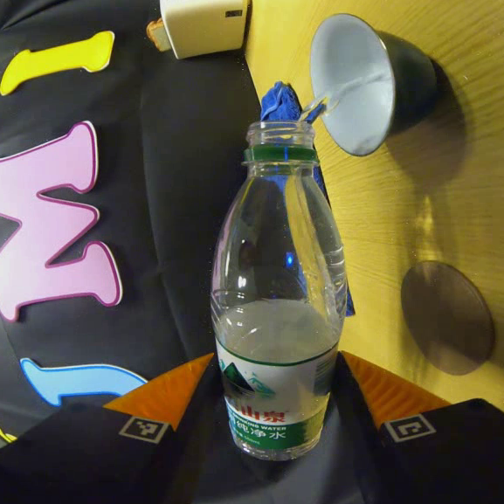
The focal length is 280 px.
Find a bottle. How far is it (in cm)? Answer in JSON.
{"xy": [277, 293], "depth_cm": 9.8}
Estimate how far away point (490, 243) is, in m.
0.102
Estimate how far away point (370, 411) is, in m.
0.075
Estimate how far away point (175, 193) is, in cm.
49.4
